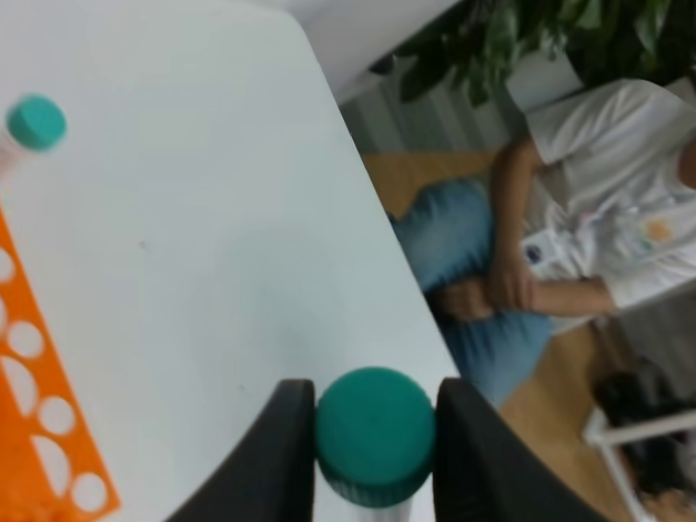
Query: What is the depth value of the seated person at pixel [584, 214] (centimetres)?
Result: Around 121.5 centimetres
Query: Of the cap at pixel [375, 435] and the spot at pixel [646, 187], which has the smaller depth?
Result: The cap at pixel [375, 435]
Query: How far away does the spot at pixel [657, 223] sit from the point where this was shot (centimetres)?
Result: Around 115.5 centimetres
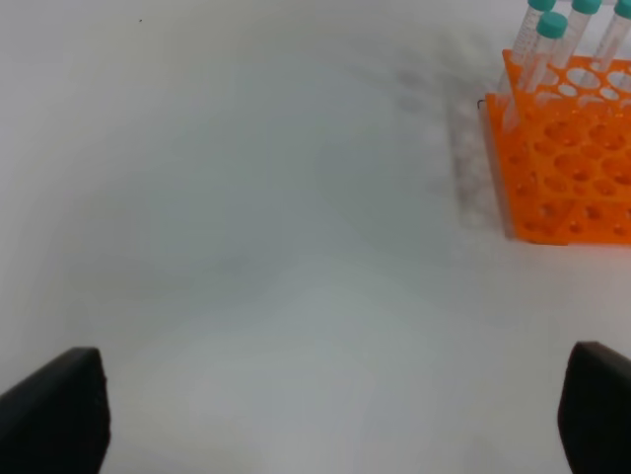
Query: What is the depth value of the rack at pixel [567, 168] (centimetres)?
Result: Around 45.9 centimetres
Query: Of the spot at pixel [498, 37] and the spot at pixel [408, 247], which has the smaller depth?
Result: The spot at pixel [408, 247]
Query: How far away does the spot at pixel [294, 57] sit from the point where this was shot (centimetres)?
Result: Around 59.2 centimetres
